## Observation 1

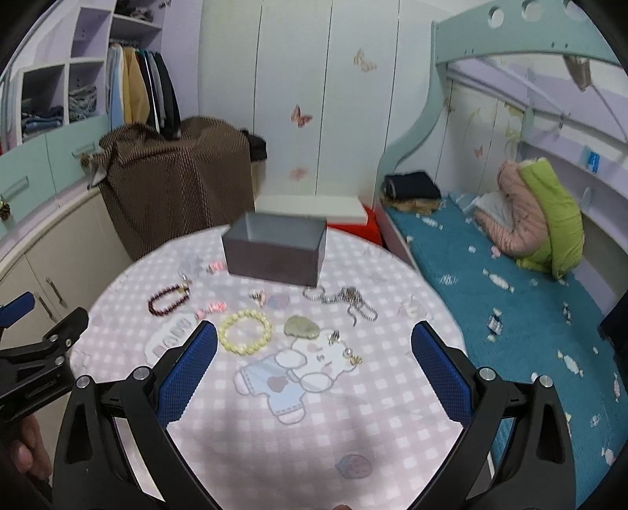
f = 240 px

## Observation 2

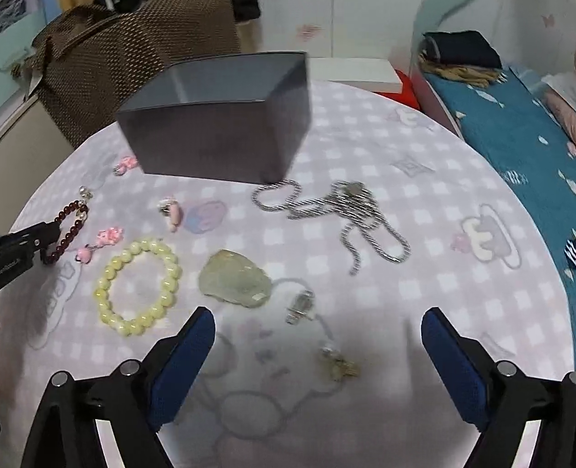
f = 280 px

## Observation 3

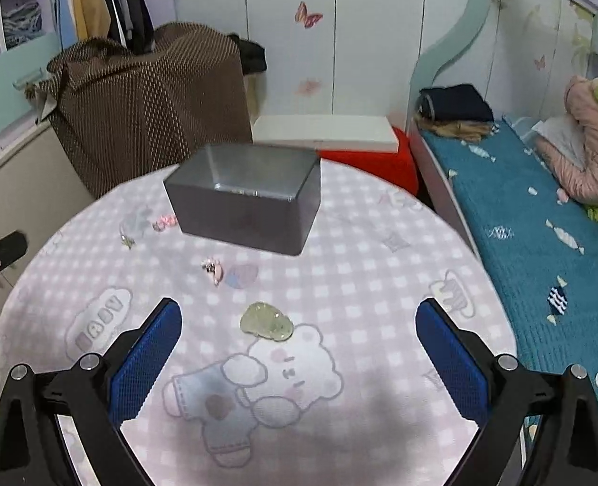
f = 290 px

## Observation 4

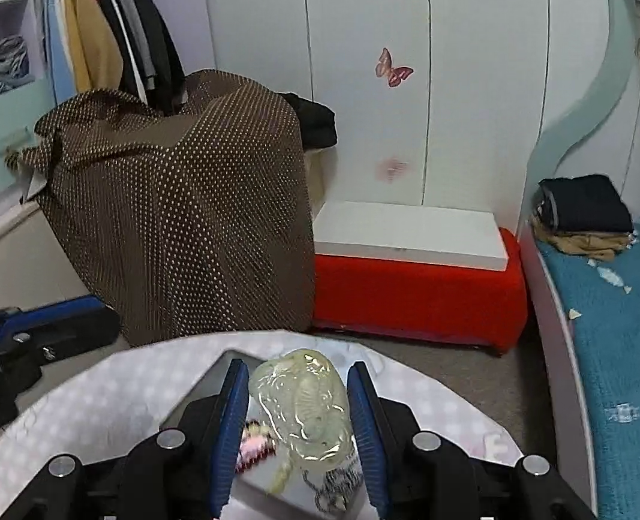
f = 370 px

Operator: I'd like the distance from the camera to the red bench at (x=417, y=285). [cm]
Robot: 109.0 cm
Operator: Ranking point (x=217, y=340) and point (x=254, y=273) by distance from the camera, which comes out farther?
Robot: Point (x=254, y=273)
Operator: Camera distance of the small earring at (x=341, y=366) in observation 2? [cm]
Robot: 12.5 cm
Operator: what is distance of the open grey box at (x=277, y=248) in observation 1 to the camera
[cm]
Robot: 32.3 cm
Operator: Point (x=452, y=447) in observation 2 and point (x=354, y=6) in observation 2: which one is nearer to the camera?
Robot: Point (x=452, y=447) in observation 2
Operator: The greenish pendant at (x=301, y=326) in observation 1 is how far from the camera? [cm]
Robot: 28.6 cm
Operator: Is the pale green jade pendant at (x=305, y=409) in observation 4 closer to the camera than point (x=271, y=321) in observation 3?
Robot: Yes
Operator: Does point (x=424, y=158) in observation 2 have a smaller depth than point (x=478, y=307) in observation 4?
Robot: Yes
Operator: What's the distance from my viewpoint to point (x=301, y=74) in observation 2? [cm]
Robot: 18.7 cm
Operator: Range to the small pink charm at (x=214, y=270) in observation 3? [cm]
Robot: 27.1 cm
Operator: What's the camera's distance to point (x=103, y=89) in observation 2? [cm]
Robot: 56.2 cm
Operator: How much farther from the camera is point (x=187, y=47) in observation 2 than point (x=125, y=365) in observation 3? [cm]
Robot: 53.1 cm
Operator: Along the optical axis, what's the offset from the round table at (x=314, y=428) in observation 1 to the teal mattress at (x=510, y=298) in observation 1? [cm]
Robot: 52.4 cm
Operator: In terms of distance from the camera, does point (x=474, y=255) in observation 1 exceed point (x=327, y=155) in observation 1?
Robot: No
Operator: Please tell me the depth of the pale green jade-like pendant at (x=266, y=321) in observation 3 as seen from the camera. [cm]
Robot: 22.9 cm
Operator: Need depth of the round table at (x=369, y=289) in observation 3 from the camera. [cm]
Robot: 25.5 cm
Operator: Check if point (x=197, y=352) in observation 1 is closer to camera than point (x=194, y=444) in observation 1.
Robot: Yes
